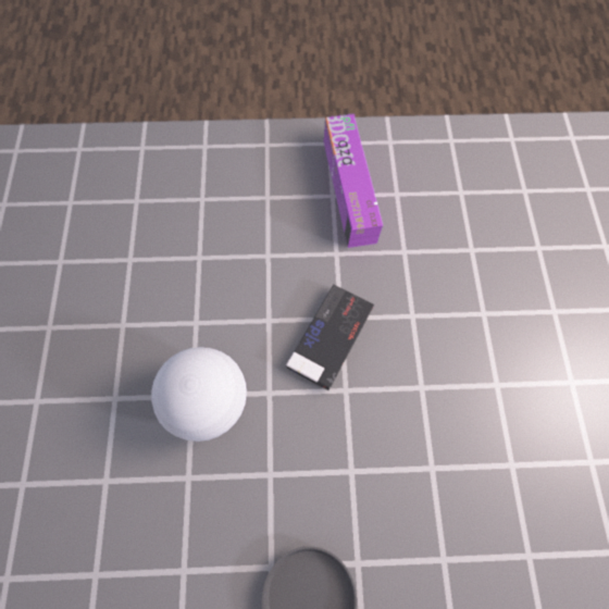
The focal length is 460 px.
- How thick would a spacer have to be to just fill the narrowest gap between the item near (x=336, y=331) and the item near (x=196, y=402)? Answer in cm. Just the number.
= 3
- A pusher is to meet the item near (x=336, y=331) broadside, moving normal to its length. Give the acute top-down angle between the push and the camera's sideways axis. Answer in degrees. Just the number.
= 27
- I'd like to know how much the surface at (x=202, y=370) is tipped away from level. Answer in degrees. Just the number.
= 22
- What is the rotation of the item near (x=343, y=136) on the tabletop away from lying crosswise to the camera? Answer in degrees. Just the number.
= 80
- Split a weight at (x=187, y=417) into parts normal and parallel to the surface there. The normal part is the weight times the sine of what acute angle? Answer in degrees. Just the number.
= 52
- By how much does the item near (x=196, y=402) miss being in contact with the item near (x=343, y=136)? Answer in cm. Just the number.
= 12
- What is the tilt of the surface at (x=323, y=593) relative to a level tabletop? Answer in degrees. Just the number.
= 0
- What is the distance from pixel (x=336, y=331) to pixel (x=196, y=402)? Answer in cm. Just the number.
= 11
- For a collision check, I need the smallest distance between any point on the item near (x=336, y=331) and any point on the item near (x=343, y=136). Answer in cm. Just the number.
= 4
